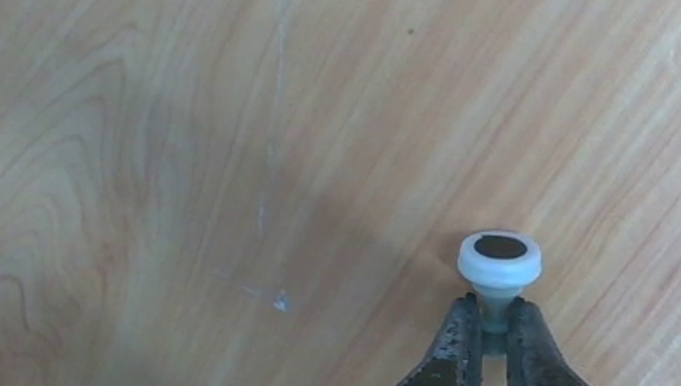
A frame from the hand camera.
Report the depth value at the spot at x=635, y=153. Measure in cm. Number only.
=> 13.7
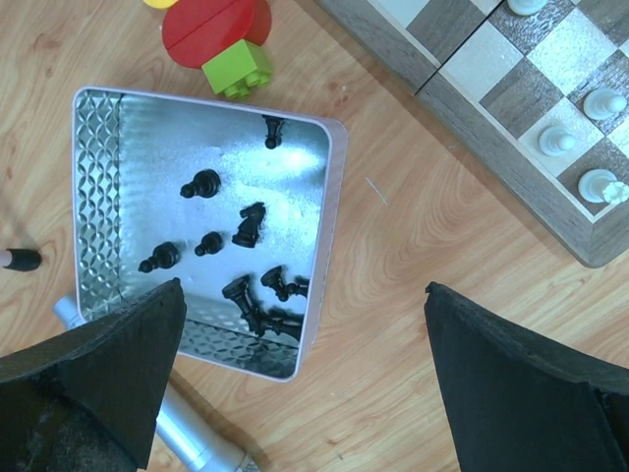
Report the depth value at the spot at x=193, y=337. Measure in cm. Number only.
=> 32.0
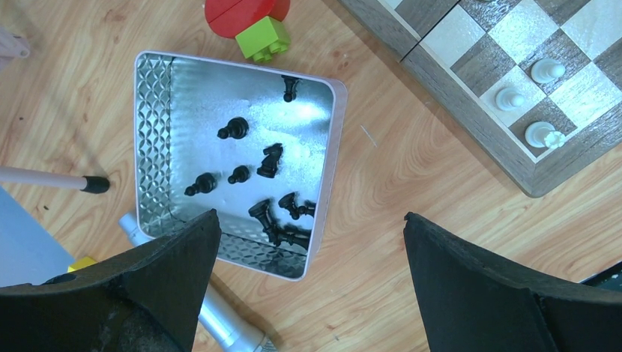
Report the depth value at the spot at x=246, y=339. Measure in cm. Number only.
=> 33.9
